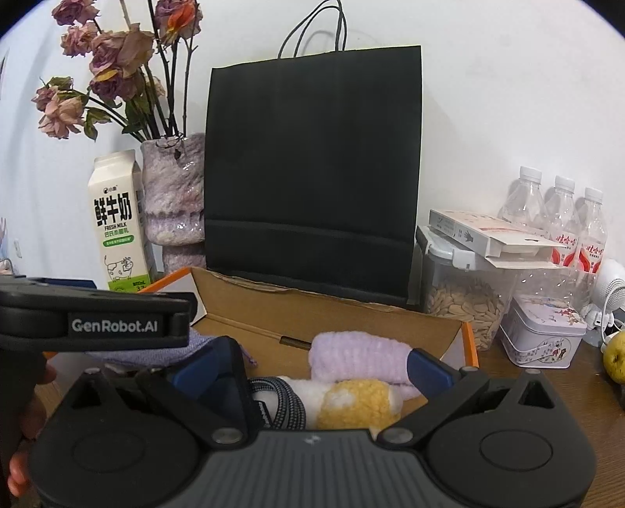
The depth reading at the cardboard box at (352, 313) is 28.0 cm.
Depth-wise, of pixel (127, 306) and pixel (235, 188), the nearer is pixel (127, 306).
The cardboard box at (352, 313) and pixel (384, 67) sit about 24.4 cm from each other.
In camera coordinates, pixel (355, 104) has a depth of 24.1 cm.
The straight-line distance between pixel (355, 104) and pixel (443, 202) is 19.0 cm.
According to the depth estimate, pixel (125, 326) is 8.9 cm from the camera.
